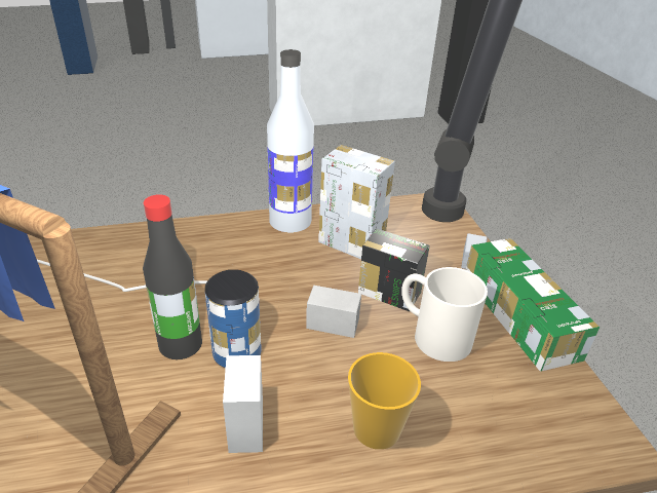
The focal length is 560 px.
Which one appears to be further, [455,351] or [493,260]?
[493,260]

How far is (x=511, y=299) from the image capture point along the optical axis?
2.600 feet

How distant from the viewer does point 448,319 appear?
721 mm

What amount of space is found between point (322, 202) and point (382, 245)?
15.1 cm

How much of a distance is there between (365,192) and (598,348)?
112.8 centimetres

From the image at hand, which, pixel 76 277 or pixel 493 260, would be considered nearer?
pixel 76 277

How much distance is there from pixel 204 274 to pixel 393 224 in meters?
0.35

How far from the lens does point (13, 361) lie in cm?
72.5

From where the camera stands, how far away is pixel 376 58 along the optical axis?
2.64 metres

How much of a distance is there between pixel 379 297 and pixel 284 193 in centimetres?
23.9

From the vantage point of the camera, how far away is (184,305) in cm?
69.3

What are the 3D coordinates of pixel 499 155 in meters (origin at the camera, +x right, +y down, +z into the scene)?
(0.761, -0.406, 2.583)

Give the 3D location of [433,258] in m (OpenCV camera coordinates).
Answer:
(0.173, 0.019, 0.944)

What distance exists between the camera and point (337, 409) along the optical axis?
2.274ft

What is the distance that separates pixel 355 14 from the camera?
2499 millimetres

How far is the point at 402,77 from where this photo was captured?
273.3 centimetres
